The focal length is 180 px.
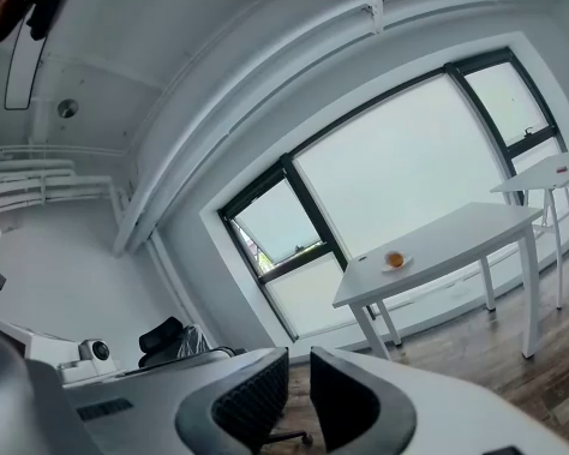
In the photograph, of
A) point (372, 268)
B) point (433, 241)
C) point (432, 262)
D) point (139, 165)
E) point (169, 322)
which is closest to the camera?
point (432, 262)

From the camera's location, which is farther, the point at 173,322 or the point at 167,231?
the point at 167,231

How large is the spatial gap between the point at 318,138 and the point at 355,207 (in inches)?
23.77

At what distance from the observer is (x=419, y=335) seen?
95.4 cm

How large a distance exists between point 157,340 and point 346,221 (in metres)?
1.698

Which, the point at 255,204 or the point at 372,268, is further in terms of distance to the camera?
the point at 255,204

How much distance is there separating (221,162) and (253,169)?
0.273 metres

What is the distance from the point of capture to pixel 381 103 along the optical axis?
3.696 feet

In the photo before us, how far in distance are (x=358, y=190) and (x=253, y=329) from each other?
1.562 meters

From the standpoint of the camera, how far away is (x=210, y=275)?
1.682 metres

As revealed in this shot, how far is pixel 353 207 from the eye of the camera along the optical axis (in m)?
1.371

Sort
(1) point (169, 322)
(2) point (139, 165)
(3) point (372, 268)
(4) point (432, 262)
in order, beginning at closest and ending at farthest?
1. (4) point (432, 262)
2. (3) point (372, 268)
3. (1) point (169, 322)
4. (2) point (139, 165)

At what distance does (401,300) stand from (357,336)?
0.504m

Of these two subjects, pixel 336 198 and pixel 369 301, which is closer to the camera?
pixel 369 301

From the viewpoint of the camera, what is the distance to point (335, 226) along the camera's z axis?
1.454 m

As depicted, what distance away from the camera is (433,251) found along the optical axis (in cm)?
54.9

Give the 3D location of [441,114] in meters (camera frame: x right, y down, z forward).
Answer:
(1.098, -0.867, 0.965)

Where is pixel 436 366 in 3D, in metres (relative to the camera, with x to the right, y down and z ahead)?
(0.878, 0.777, 0.651)

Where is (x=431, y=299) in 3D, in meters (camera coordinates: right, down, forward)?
(1.194, 0.552, 1.129)

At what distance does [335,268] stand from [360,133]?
3.604 ft

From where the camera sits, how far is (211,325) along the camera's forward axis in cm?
172.2

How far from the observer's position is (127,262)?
5.430ft

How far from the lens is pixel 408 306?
4.022ft
